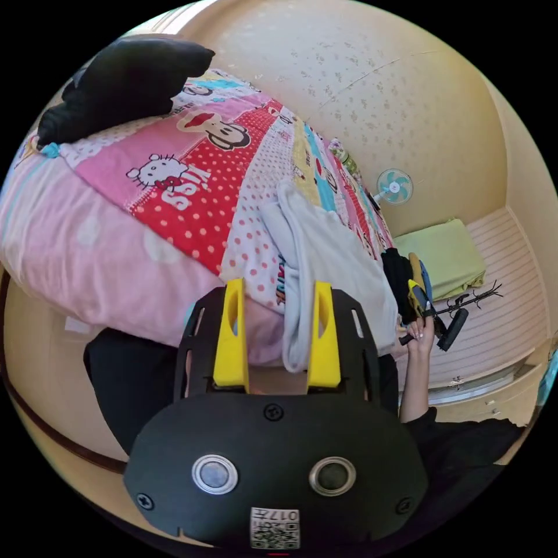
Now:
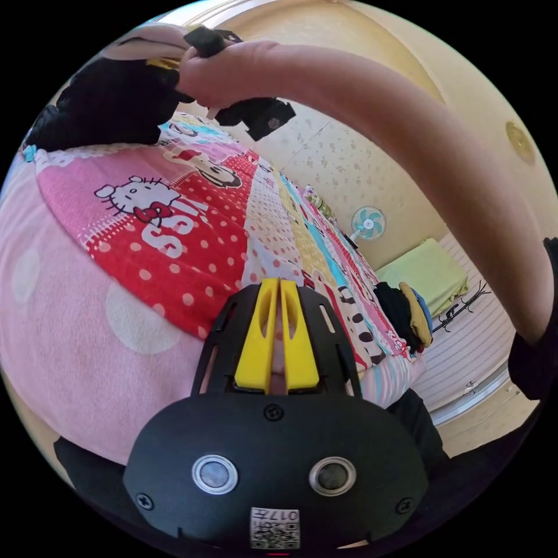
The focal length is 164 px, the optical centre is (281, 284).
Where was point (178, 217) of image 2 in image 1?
[186, 185]
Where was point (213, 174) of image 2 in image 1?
[223, 136]
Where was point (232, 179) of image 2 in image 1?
[241, 138]
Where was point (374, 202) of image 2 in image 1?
[404, 167]
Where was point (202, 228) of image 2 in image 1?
[203, 191]
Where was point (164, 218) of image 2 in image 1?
[176, 186]
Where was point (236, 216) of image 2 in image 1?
[236, 177]
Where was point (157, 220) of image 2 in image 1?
[171, 187]
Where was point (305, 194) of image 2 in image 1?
[330, 147]
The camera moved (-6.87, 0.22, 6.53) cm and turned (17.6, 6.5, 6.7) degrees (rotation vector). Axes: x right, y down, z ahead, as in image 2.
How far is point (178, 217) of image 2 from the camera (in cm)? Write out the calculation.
Match in image 1: (186, 185)
Lens distortion: too large to triangulate
Estimated depth ≈ 14.1 cm
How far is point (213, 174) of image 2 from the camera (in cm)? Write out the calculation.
Match in image 1: (223, 136)
Lens distortion: too large to triangulate
Estimated depth ≈ 30.5 cm
